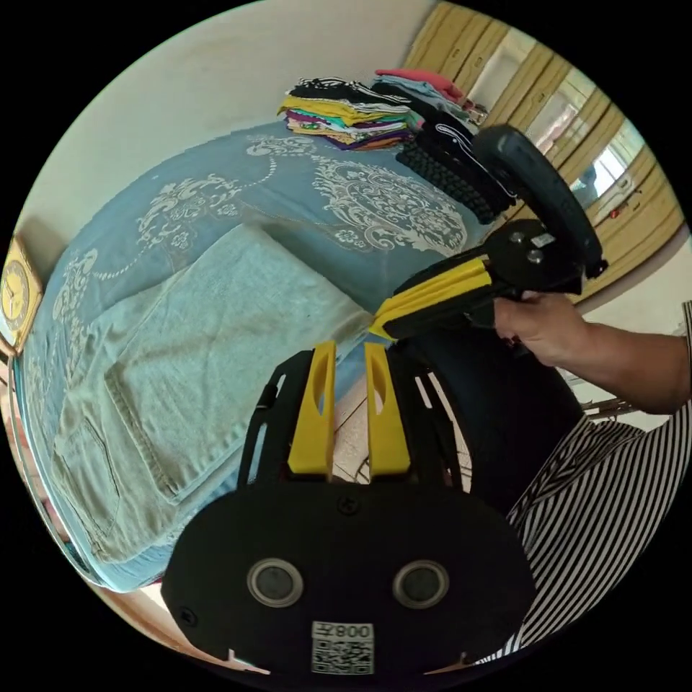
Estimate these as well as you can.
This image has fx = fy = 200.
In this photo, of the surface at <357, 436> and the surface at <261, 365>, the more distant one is the surface at <357, 436>.
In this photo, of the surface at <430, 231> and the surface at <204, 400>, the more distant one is the surface at <430, 231>.
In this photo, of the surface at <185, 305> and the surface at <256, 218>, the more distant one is the surface at <256, 218>.
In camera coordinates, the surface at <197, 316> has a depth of 0.255 meters.
